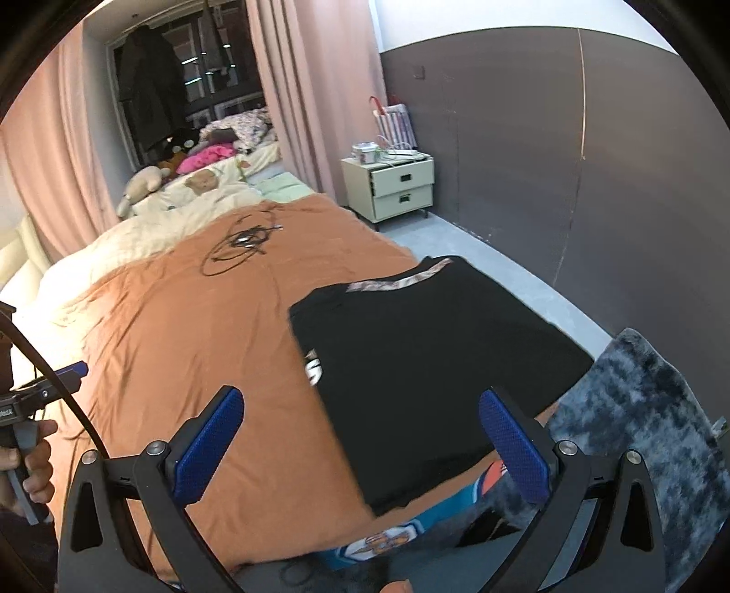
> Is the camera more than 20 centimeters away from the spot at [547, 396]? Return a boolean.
true
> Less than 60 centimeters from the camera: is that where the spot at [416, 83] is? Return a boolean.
false
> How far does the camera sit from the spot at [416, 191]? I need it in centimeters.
165.9 centimeters
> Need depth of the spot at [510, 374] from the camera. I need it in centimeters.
32.7 centimeters
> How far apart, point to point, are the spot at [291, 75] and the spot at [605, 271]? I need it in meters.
1.905 meters
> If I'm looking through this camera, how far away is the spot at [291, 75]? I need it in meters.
1.202 meters
